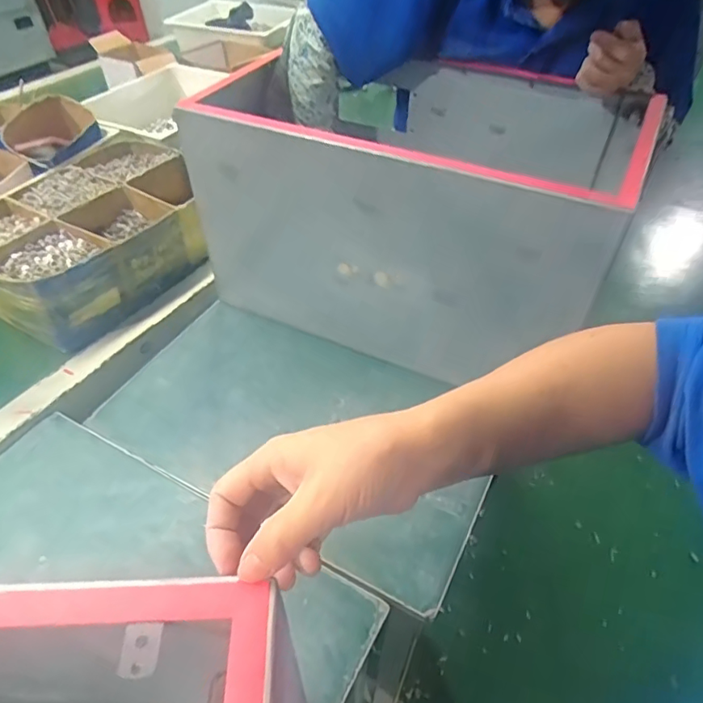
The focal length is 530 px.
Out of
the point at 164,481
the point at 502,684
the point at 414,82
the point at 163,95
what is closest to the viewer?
the point at 164,481

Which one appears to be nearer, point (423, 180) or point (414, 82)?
point (423, 180)

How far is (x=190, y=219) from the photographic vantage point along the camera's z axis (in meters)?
0.82

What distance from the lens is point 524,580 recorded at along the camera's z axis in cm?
128.8

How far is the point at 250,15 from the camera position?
165.5 cm

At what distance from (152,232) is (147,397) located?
0.26 meters

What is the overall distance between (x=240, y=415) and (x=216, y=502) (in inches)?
17.66

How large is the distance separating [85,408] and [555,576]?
1144 mm

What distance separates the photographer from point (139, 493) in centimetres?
62.4

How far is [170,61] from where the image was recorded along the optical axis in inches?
52.70

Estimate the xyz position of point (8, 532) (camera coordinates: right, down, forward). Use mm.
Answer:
(-382, 201, 586)

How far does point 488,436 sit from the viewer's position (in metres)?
0.27

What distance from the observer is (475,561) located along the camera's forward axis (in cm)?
129.7

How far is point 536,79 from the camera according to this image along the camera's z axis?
0.71 m

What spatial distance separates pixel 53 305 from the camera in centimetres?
72.4

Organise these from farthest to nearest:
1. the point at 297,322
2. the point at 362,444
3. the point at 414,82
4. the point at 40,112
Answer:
the point at 40,112 → the point at 414,82 → the point at 297,322 → the point at 362,444

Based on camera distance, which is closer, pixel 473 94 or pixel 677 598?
pixel 473 94

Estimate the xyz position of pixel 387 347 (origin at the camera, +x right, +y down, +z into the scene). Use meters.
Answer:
(0.050, -0.006, 0.735)

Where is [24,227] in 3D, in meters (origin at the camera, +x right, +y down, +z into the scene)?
(-0.514, -0.195, 0.829)

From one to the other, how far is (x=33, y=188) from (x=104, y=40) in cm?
75.8

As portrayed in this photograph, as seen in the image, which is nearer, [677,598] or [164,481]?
[164,481]

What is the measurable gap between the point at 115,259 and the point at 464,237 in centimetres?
49.8

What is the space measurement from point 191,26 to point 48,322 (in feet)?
4.21
